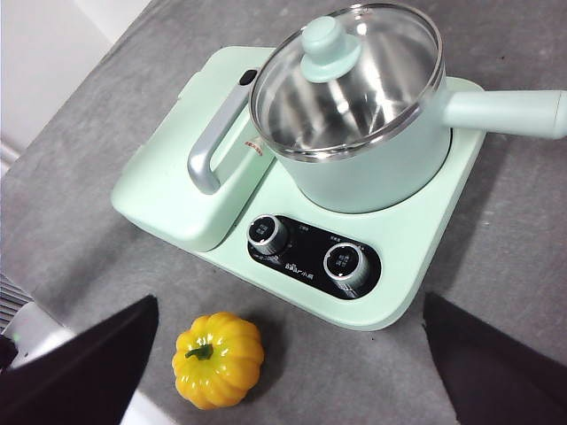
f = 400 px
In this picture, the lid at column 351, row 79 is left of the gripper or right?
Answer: right
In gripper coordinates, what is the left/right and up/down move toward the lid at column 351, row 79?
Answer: 45 mm to the right, 56 mm up
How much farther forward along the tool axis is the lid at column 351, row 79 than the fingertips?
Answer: 212 mm
